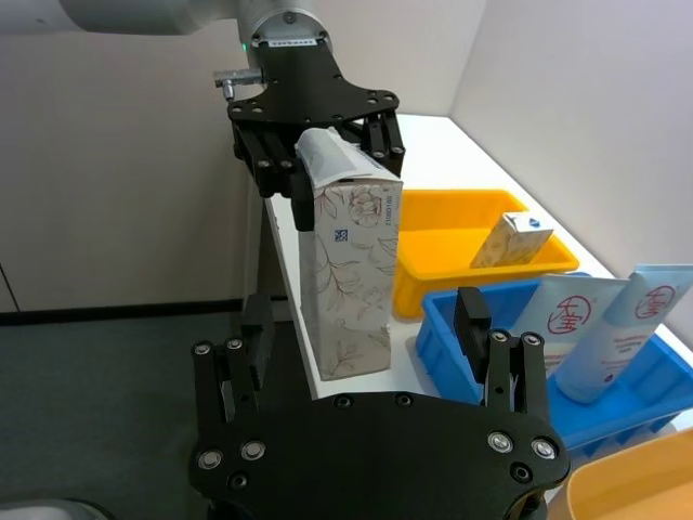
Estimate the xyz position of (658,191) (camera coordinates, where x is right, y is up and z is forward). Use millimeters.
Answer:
(444, 95, 603)

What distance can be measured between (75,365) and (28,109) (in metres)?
0.716

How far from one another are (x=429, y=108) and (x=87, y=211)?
90.4cm

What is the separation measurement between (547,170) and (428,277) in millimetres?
471

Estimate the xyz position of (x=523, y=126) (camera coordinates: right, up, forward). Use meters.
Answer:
(0.355, 0.266, 0.857)

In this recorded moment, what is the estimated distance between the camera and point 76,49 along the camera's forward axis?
83.9cm

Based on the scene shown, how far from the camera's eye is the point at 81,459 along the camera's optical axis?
103.0cm

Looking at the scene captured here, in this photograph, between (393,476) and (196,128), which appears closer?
(393,476)

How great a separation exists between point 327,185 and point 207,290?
4.122 feet

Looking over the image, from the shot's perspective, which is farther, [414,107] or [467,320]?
[414,107]

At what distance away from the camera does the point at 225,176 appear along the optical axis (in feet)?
3.564

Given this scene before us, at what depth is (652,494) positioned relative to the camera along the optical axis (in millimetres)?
403

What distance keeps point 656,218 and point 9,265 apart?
1.470 m

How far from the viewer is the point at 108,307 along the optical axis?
51.46 inches

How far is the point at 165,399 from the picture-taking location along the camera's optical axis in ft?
3.844

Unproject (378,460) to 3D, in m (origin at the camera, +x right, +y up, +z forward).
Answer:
(0.008, -0.051, 0.107)

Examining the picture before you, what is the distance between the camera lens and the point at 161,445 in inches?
42.24

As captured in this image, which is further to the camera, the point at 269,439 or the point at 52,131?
the point at 52,131

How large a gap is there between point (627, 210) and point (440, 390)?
447mm

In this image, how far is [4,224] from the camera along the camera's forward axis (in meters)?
1.061

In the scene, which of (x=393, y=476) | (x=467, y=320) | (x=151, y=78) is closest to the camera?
(x=393, y=476)

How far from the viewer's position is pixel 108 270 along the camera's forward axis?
121.7cm

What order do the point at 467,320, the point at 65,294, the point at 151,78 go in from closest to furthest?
the point at 467,320, the point at 151,78, the point at 65,294
